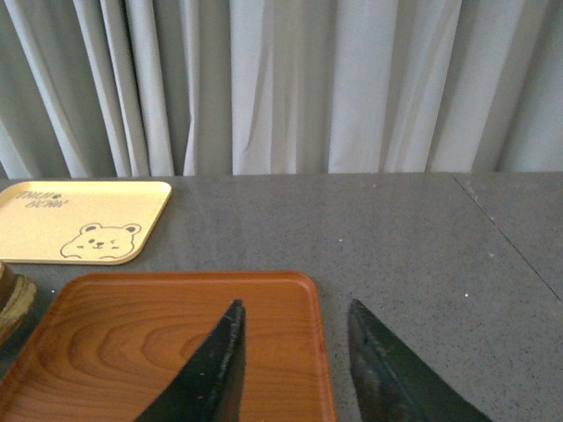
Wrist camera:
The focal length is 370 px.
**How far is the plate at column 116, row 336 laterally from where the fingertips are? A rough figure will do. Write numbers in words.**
seventeen centimetres to the left

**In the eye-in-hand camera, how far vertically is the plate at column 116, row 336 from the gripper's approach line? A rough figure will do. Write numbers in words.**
twenty-three centimetres down

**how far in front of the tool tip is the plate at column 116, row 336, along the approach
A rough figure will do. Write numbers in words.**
twenty-one centimetres

